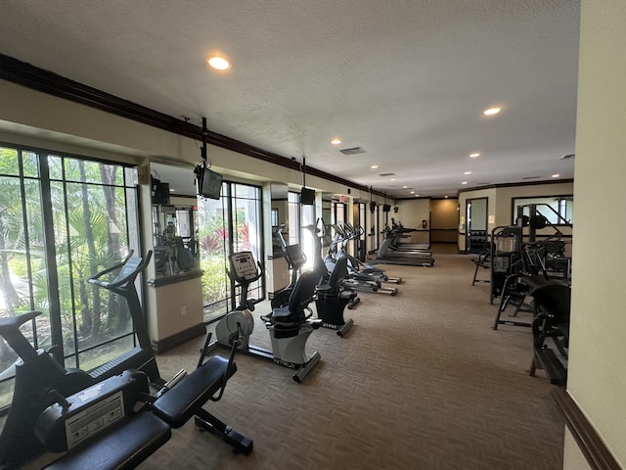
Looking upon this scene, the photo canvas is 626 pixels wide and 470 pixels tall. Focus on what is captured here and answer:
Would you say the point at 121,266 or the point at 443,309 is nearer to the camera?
the point at 121,266

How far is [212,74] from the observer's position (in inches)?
82.9

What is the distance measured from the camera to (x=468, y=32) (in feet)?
5.39

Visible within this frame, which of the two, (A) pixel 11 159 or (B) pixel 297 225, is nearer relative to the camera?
(A) pixel 11 159

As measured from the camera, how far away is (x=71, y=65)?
6.43 feet

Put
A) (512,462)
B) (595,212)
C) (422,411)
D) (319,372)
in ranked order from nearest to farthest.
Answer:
(595,212) → (512,462) → (422,411) → (319,372)

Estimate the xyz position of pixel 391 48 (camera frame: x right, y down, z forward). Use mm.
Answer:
(543, -1285, 1795)

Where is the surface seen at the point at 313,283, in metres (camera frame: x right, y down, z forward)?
(0.01, 0.54, 2.88)

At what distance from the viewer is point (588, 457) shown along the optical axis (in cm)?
86

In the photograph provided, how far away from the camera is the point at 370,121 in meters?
3.18

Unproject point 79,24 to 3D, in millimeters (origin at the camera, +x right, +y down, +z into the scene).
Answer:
(-1379, -1240, 1538)

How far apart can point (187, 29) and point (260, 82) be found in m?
0.74

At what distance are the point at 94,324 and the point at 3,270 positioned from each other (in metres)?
0.98

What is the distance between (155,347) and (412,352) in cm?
315

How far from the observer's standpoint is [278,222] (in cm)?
539

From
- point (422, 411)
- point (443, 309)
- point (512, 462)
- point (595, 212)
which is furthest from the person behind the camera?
point (443, 309)

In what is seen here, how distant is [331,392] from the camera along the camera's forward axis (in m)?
2.44

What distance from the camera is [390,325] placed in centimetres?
396

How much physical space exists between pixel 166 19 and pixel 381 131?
2.71m

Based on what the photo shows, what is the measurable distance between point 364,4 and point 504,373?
342 centimetres

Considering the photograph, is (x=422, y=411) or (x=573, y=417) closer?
(x=573, y=417)

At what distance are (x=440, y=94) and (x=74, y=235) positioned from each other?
3920 mm

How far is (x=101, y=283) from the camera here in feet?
7.26
